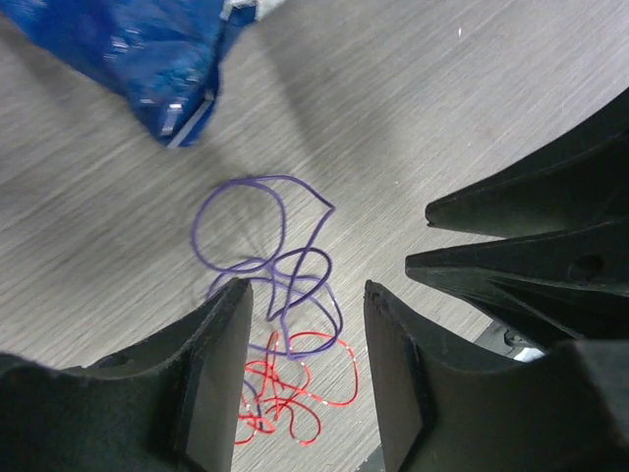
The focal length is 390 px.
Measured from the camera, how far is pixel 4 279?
0.133m

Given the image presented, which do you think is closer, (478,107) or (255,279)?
(255,279)

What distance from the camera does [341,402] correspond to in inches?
11.29

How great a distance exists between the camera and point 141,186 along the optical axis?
148 millimetres

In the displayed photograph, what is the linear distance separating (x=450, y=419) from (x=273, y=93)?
0.477 feet

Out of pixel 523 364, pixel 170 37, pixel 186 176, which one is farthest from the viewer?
pixel 186 176

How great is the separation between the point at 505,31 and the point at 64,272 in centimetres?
27.4

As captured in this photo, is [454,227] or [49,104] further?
[454,227]

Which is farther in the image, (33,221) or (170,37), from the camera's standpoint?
(33,221)

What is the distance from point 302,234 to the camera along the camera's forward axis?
20.5 centimetres

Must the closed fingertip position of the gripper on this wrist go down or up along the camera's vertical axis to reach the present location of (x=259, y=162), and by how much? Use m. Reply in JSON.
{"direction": "up", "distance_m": 0.052}

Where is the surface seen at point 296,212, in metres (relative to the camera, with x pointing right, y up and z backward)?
(-0.010, 0.013, -0.197)

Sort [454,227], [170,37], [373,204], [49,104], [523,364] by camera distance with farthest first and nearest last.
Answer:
1. [373,204]
2. [454,227]
3. [49,104]
4. [170,37]
5. [523,364]

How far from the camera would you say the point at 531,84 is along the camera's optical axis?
278 millimetres

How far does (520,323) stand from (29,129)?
188 mm

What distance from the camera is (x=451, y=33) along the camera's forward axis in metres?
0.214

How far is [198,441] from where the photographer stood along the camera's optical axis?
0.253 ft

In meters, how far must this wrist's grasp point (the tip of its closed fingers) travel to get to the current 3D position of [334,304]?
0.095

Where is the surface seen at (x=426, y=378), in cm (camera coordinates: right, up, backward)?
(1.9, -2.5, -6.8)

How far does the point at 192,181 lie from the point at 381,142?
0.107 metres

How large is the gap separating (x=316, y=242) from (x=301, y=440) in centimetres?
15.6

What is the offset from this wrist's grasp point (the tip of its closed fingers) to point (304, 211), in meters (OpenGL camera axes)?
(-0.002, 0.032, -0.050)

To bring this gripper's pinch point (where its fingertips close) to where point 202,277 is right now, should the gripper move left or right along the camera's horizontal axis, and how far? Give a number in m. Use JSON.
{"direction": "left", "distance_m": 0.049}

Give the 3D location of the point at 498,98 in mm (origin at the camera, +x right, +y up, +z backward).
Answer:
(125, 95, -262)

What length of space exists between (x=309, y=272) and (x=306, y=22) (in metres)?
0.124

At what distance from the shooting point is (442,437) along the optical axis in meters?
0.064

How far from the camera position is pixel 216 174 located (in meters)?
0.165
